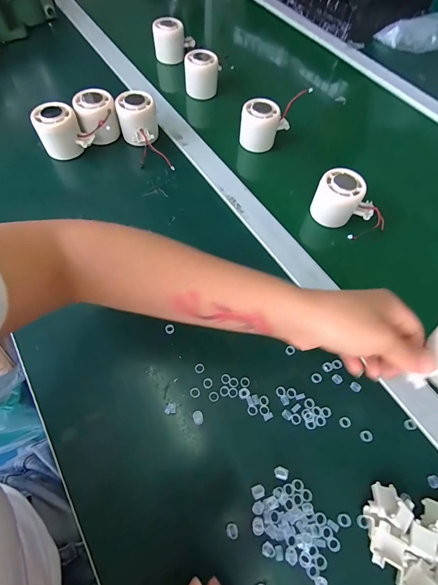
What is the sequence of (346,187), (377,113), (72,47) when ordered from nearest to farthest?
(346,187)
(72,47)
(377,113)

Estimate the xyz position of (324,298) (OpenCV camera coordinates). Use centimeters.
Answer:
(7.9, 0.5, 23.0)

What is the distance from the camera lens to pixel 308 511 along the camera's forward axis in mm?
260

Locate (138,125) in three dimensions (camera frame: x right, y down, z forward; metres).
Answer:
(-0.115, -0.239, 0.443)

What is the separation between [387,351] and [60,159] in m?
0.480

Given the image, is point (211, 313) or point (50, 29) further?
point (50, 29)

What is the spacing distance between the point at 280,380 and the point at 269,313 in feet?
0.365

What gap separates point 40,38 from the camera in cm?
63.4

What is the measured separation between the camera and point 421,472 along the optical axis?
0.281 meters

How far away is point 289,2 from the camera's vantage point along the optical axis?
0.748 metres

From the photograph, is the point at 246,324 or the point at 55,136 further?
the point at 55,136

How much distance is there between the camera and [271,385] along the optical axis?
311 millimetres

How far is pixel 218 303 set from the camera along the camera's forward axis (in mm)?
236

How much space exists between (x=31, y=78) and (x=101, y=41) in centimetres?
15.9

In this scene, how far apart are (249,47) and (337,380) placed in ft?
3.239

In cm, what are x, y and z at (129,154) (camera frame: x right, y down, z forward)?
(-13.9, -21.6, 48.3)

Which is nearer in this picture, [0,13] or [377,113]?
[0,13]

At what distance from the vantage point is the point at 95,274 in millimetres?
242

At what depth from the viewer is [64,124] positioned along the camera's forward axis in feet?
1.356

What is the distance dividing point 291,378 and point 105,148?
16.73 inches

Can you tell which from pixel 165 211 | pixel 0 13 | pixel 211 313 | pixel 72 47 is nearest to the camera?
pixel 211 313

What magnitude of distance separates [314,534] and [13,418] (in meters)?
0.636

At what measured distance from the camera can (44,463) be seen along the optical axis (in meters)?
0.384
